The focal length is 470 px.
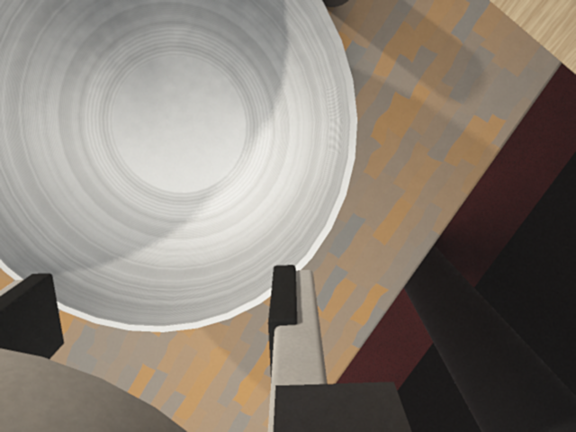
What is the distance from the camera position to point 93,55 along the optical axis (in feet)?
0.88

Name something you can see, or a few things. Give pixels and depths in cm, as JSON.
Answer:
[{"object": "bowl", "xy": [169, 151], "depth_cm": 28.5}]

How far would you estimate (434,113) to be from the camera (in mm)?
278

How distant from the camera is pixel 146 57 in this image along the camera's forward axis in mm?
273

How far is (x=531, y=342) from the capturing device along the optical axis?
706 mm

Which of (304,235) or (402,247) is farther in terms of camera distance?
(402,247)

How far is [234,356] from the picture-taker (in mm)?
318

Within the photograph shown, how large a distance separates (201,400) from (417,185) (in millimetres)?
204

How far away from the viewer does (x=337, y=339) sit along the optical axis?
12.28 inches

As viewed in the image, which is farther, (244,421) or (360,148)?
(244,421)

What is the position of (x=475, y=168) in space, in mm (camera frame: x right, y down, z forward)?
(113, -28, 284)

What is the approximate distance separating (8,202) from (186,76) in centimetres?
11.8

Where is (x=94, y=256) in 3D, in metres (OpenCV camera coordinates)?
(-0.109, 0.023, 0.267)

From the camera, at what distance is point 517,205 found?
0.90 m

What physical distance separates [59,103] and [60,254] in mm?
86

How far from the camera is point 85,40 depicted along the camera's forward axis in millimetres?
261

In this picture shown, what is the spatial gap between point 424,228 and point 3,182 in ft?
0.79

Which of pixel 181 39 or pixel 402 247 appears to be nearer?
pixel 181 39
